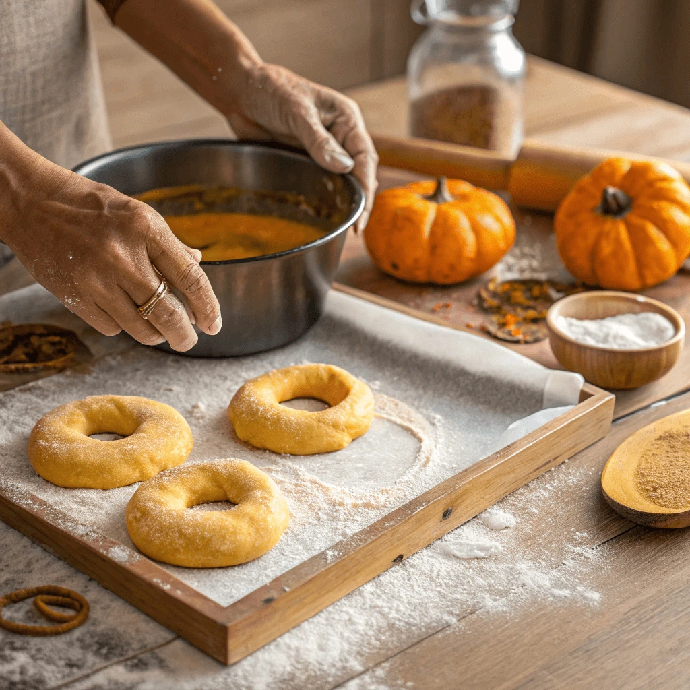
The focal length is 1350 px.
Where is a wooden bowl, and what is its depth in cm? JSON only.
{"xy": [612, 357], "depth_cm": 93.2}
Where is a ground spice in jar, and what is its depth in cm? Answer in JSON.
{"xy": [458, 116], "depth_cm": 124.9}
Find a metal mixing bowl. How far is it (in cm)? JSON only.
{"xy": [257, 280], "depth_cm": 93.7}
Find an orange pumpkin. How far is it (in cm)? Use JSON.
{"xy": [438, 231], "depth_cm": 106.2}
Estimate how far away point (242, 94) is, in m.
1.077
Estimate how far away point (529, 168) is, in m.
1.170
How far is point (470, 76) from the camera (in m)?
1.240
